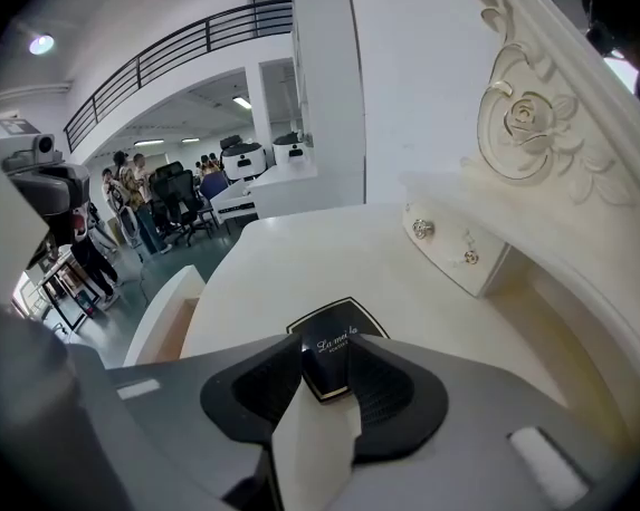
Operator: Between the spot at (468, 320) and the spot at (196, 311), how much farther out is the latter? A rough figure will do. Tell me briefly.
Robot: The extra depth of the spot at (196, 311) over the spot at (468, 320) is 6 centimeters.
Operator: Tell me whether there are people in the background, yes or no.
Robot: Yes, there are people.
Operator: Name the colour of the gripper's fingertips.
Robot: The gripper's fingertips are black.
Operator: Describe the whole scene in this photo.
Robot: A gripper with black fingertips points at a white piece of furniture with a carved rose decoration, where a dark card or packet with light lettering lies on the surface. Beyond it is a bright indoor space with office chairs, several people and a curved balcony with a dark railing.
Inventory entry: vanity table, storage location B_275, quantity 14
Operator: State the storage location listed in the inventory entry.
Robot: B_275
